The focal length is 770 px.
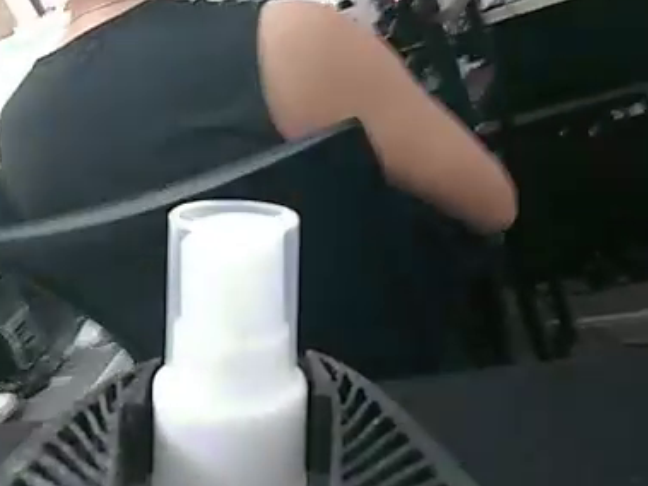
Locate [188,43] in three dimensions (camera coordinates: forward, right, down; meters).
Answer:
(0.646, -0.114, -0.168)

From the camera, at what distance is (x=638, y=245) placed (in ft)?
5.352

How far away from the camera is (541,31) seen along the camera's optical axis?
146.3 cm

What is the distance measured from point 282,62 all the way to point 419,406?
0.293 m

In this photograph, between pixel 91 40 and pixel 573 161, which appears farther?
pixel 573 161

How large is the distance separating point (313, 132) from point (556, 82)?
1026mm

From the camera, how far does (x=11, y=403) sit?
211.9cm

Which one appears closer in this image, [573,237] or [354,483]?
[354,483]

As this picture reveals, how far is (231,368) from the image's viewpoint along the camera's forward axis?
11.6 cm

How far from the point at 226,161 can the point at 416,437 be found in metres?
0.558

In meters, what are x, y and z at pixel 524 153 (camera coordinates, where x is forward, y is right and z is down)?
(1.556, 0.397, -0.179)

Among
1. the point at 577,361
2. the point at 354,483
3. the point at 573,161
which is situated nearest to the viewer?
the point at 354,483

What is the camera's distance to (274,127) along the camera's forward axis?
2.109 ft

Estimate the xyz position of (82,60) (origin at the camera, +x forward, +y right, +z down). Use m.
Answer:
(0.668, -0.211, -0.159)

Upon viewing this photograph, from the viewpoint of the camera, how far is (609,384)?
499 mm

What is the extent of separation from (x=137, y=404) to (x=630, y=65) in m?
1.535

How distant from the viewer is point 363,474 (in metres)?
0.102

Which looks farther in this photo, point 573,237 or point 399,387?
point 573,237

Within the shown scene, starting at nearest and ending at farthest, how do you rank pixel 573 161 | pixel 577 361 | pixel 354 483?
1. pixel 354 483
2. pixel 577 361
3. pixel 573 161

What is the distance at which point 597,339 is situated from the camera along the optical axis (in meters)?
1.548

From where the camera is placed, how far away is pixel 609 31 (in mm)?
1452

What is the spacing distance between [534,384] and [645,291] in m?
1.191

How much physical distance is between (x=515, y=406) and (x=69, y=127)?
1.441 ft
